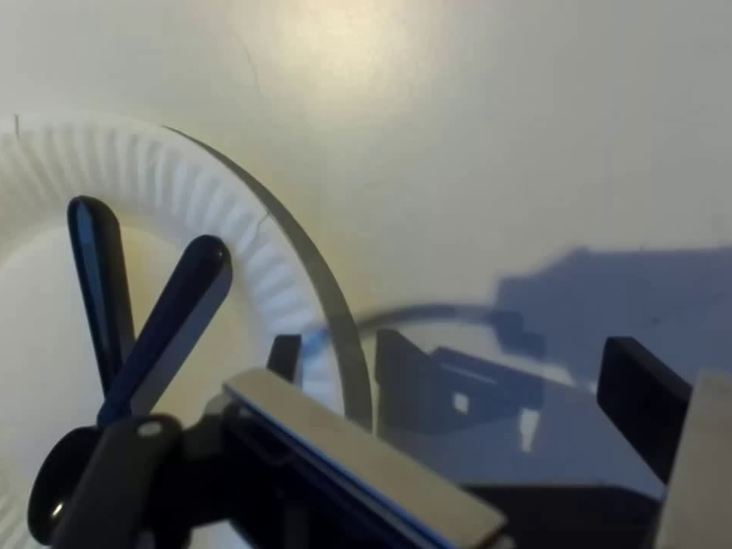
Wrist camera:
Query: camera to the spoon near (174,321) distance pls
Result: 0.217 metres
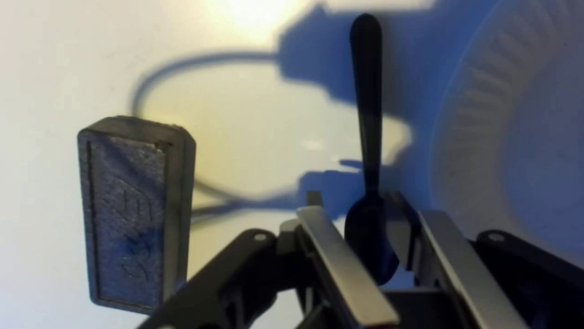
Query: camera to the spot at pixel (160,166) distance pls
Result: 0.178 metres
